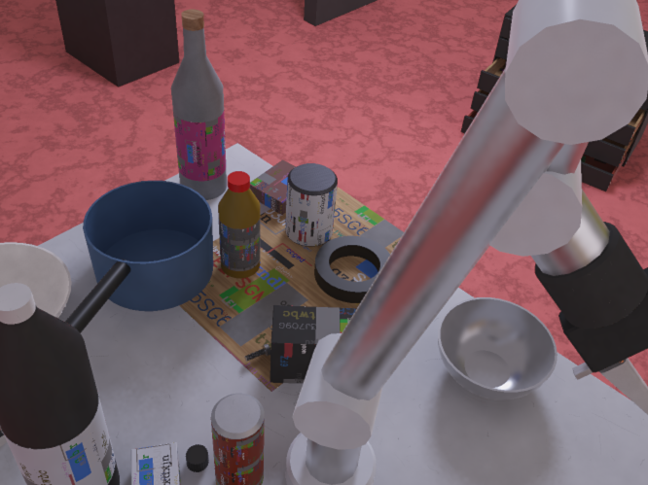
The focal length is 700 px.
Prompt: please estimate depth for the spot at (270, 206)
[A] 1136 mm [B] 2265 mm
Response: A

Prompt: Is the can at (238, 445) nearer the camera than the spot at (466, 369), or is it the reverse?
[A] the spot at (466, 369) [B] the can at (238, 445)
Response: B

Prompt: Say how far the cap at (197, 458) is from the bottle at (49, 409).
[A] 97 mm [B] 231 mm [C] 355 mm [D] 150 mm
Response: B

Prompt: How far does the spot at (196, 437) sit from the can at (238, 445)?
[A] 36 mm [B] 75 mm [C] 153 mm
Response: C

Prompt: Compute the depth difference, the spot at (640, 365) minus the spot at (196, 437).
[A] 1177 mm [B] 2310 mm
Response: A

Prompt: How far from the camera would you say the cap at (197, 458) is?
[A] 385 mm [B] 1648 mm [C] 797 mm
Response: C

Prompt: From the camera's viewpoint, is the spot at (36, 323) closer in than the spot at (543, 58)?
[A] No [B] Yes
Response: A

